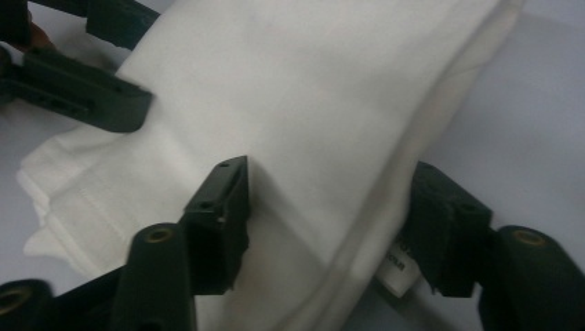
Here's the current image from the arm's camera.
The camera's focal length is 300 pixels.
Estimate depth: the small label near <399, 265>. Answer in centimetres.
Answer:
9.6 cm
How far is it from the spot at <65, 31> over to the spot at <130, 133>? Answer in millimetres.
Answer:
124 mm
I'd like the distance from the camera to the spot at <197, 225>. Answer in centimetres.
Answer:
6.6 cm
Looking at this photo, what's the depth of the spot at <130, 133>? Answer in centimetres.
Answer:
12.3 cm
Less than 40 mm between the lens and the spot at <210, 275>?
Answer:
no
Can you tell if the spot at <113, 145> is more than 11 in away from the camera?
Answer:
no
